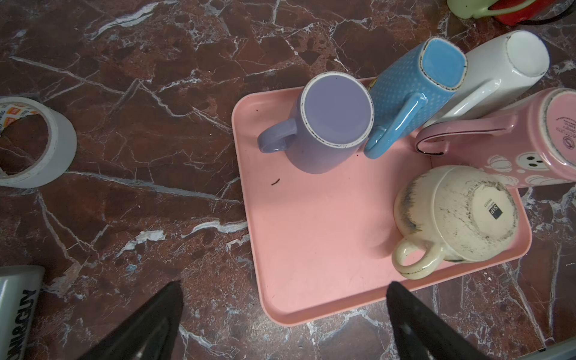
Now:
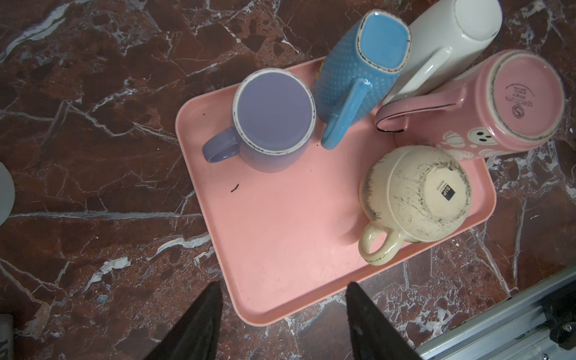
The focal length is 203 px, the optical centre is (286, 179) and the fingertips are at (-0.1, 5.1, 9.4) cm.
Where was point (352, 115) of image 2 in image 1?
[402, 128]
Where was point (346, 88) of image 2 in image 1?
[400, 101]
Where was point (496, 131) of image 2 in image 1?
[549, 157]
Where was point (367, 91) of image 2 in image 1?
[421, 106]
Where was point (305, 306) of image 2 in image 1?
[331, 314]
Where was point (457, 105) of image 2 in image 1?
[507, 130]
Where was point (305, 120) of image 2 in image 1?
[363, 121]
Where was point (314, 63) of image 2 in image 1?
[363, 81]
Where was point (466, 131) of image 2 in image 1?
[515, 155]
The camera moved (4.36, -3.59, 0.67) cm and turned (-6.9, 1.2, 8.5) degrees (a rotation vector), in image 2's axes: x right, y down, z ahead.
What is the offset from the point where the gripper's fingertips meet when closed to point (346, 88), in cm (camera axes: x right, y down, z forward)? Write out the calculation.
In image 1: (400, 101)
Lens distortion: small
With the camera's turn undone = (400, 101) rotated by (6.9, -1.2, -8.5) degrees = (386, 56)
Disparity in x = 386 − 346 = 40 px
Pixels from centre = 386 − 286 = 100 px
Depth = (focal length × move right − pixels from centre × move ahead) / disparity = (203 × 4.36 − 100 × 0.67) / 40 = (885.08 − 67) / 40 = 818.08 / 40 = 20.5 cm
Right of the camera ≈ 6.0 cm
Down from the camera ≈ -8.6 cm
Offset = (right, down, depth) − fingertips = (6.0, -8.6, 20.5) − (-0.1, 5.1, 9.4) = (6.1, -13.7, 11.1) cm
Between the fingers? no
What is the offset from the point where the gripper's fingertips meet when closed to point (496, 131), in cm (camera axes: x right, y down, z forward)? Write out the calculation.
In image 1: (549, 157)
Lens distortion: small
With the camera's turn undone = (549, 157) rotated by (6.9, -1.2, -8.5) degrees = (538, 94)
Disparity in x = 538 − 496 = 42 px
Pixels from centre = 538 − 286 = 252 px
Depth = (focal length × move right − pixels from centre × move ahead) / disparity = (203 × 4.36 − 252 × 0.67) / 42 = (885.08 − 168.84) / 42 = 716.24 / 42 = 17.1 cm
Right of the camera ≈ 17.8 cm
Down from the camera ≈ -3.8 cm
Offset = (right, down, depth) − fingertips = (17.8, -3.8, 17.1) − (-0.1, 5.1, 9.4) = (17.9, -8.9, 7.7) cm
Between the fingers? no
